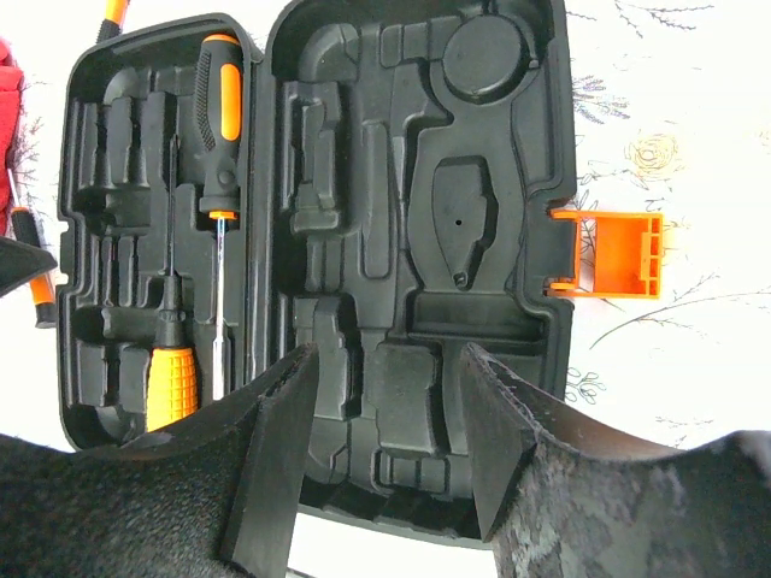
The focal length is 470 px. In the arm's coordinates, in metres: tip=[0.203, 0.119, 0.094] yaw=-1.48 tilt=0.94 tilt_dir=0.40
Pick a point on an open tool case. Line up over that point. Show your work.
Open tool case: at (482, 217)
Where the gripper would land: (451, 336)
Offset right in the picture ≈ 0.016 m
Offset up in the picture ≈ 0.053 m
Picture right, in the arm's axes = (cos(yaw), sin(yaw)) = (cos(-1.48), sin(-1.48)) = (0.091, -0.996)
Picture up, in the arm's axes = (-sin(yaw), cos(yaw)) = (0.996, 0.091)
Move = offset right × picture right + offset up × picture up = 0.016 × (0.091, -0.996) + 0.053 × (0.996, 0.091) = (0.054, -0.011) m
Goal = tip + move = (0.203, 0.119) + (0.054, -0.011) = (0.257, 0.108) m
Length of the move = √(0.054² + (-0.011)²) = 0.055 m
Already lined up (within 0.02 m)? 0.055 ≥ 0.02, so no
